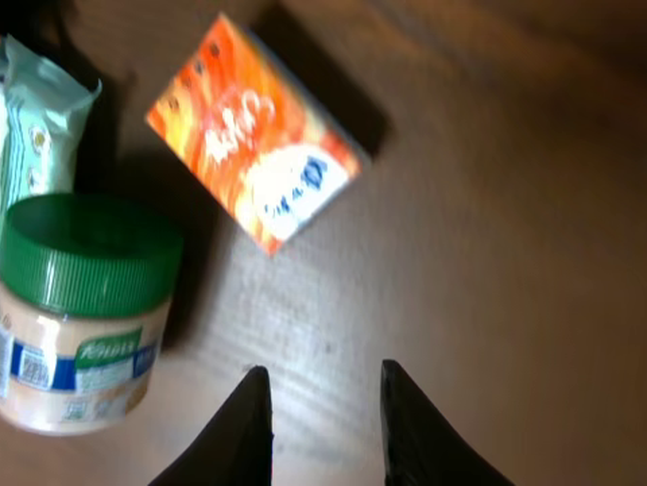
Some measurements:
How far forward is the box at 255,134, measured from the fingertips along where the gripper points (millimeters)? Roughly is fine. Return JSON. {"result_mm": 85}
Which direction, left or right, aligns the end effector with the box at 255,134? Return JSON. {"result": "left"}
Where is the box at 255,134 vertically relative to where my hand is pointing, in the wrist camera image (millimeters)? Roughly is fine. Return JSON. Count down as positive. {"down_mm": -41}
